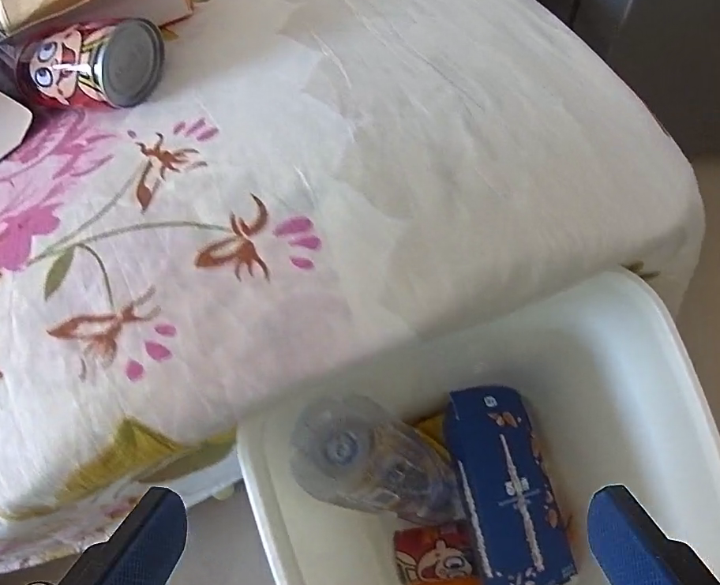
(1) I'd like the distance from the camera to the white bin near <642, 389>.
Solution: ~23.8 cm
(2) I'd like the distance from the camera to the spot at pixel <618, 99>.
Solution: ~21.4 cm
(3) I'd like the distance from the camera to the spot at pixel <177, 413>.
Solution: ~16.4 cm
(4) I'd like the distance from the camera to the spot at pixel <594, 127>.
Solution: ~20.6 cm
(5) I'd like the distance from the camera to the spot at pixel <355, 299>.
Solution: ~17.7 cm
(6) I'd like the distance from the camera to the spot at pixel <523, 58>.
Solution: ~22.9 cm
